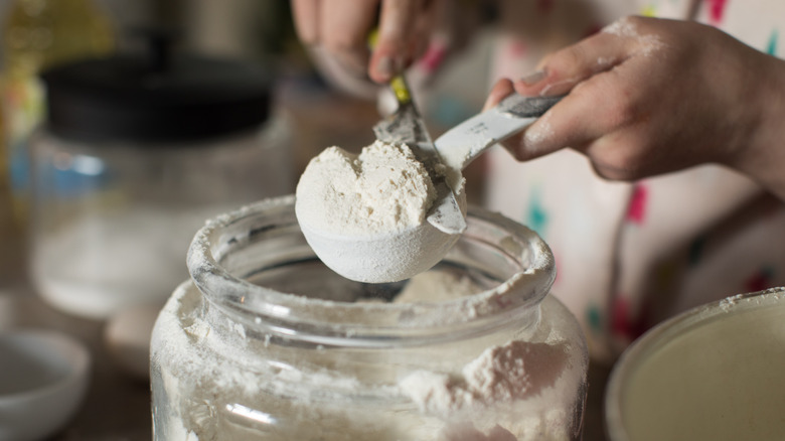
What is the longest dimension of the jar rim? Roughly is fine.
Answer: around 12 centimetres
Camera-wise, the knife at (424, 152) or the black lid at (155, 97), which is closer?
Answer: the knife
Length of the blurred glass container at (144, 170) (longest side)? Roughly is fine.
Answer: around 21 centimetres
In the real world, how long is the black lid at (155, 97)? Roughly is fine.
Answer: around 14 centimetres
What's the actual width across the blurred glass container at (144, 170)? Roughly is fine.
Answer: around 15 centimetres
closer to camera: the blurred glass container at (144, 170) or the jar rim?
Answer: the jar rim
